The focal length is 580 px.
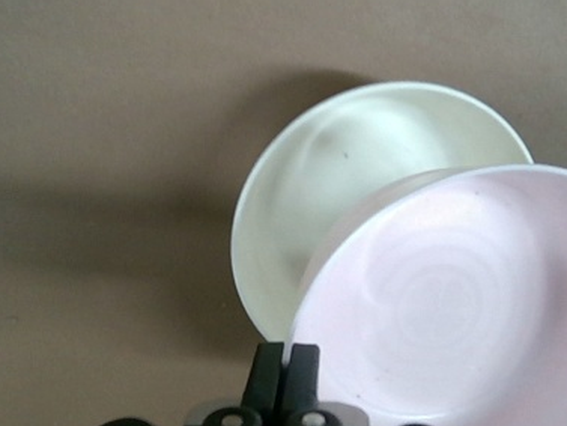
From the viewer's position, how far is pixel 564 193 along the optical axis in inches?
6.40

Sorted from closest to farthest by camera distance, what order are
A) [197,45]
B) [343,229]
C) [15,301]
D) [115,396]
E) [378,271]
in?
[343,229], [378,271], [197,45], [15,301], [115,396]

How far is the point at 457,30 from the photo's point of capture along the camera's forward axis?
0.753 ft

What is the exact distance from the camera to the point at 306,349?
6.29 inches

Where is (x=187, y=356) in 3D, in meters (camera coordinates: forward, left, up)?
(0.269, 0.043, -0.064)

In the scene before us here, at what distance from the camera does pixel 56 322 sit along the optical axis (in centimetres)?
25.6

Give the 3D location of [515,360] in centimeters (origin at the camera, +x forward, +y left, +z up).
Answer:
(19.9, -8.0, -5.1)

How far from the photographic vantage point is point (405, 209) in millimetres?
192

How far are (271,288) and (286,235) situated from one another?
0.072 ft

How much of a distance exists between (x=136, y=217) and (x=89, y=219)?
1.8 cm

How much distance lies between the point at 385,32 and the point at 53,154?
0.455 ft

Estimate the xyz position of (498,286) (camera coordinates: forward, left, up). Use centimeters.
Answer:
(19.7, -7.4, -2.5)

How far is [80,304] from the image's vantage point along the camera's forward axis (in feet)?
0.835

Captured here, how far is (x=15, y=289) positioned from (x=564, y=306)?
21.1 cm

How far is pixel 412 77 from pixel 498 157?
0.048 m

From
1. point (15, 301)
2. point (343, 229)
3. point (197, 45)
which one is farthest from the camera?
point (15, 301)

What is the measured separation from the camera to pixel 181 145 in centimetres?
23.5

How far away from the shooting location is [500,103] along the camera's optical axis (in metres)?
0.243

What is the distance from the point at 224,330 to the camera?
26.7 cm

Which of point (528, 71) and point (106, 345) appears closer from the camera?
point (528, 71)

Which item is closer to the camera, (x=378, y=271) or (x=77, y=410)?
(x=378, y=271)

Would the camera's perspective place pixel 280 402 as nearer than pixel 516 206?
Yes

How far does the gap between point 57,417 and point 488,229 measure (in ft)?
0.678
